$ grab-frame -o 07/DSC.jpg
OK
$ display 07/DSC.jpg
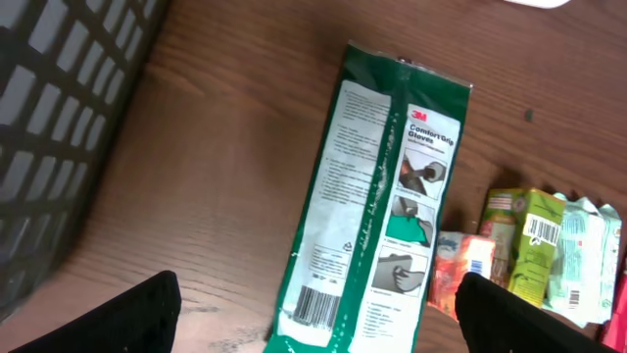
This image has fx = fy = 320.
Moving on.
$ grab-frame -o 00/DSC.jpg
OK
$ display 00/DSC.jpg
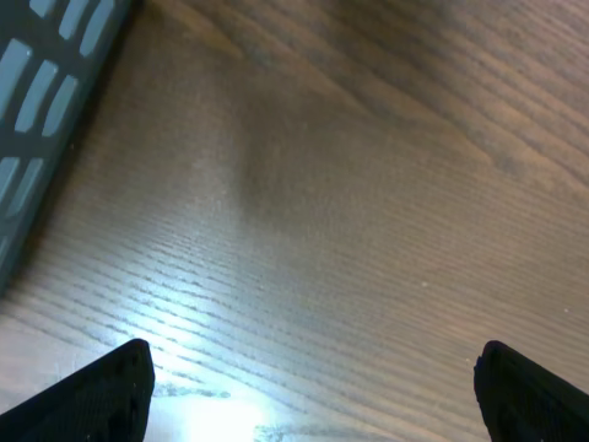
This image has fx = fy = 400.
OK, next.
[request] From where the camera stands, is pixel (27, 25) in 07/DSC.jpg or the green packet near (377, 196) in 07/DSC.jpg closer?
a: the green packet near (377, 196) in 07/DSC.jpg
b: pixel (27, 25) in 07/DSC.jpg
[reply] b: pixel (27, 25) in 07/DSC.jpg
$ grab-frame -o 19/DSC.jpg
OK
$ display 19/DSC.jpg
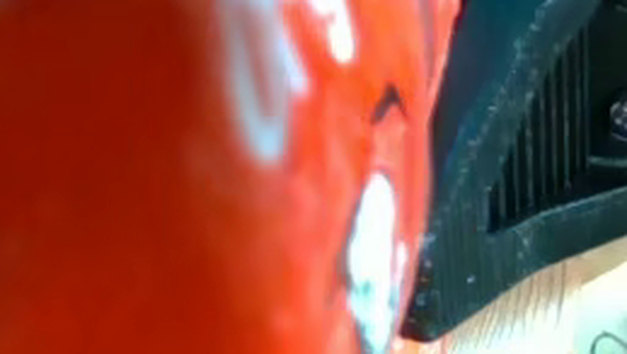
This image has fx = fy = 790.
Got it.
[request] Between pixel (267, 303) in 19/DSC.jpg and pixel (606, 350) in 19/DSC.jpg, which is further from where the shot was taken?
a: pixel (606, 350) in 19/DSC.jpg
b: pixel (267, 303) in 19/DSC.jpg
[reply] a: pixel (606, 350) in 19/DSC.jpg
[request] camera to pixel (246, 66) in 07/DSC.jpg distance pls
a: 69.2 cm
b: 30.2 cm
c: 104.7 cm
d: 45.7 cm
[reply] b: 30.2 cm
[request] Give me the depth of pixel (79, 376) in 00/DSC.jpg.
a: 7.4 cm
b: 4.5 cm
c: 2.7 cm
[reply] a: 7.4 cm
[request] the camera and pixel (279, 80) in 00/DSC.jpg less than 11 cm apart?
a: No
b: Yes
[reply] a: No
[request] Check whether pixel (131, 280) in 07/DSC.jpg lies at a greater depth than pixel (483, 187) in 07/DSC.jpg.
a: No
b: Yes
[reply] a: No
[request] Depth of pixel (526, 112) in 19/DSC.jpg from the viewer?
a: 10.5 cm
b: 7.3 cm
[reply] a: 10.5 cm
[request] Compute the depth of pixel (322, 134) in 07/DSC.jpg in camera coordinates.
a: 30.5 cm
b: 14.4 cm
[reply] a: 30.5 cm
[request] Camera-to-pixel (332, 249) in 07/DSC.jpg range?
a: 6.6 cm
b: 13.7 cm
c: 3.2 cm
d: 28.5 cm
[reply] d: 28.5 cm
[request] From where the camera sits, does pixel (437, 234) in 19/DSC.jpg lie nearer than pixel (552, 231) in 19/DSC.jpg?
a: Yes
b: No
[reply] a: Yes
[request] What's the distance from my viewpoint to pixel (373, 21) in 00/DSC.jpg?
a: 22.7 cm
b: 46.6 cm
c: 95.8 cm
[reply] a: 22.7 cm
